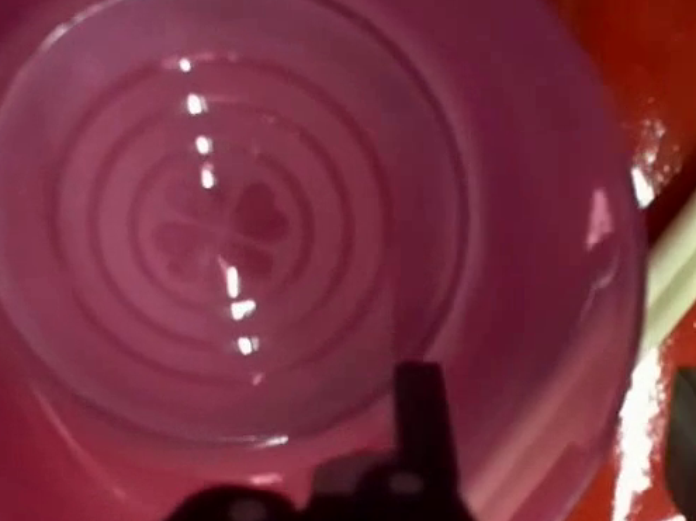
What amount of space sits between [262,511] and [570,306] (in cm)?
7.2

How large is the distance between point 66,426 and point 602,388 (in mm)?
96

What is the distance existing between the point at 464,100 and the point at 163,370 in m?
0.072

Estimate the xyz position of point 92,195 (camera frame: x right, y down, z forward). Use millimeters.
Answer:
(-43, -11, 177)

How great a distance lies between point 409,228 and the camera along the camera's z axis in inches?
6.91

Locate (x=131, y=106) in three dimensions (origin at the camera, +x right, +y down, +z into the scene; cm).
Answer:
(-3.6, -2.5, 17.3)

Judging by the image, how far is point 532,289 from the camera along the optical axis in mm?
171

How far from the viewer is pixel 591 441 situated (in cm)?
16.7

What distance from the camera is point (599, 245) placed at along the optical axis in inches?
6.52

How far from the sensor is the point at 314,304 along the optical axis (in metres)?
0.181

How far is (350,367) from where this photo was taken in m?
0.184

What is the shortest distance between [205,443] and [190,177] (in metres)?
0.050

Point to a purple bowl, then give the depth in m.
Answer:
(224, 211), 0.178 m

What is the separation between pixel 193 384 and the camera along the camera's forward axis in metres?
0.187

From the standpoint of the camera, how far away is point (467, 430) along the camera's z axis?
0.171m
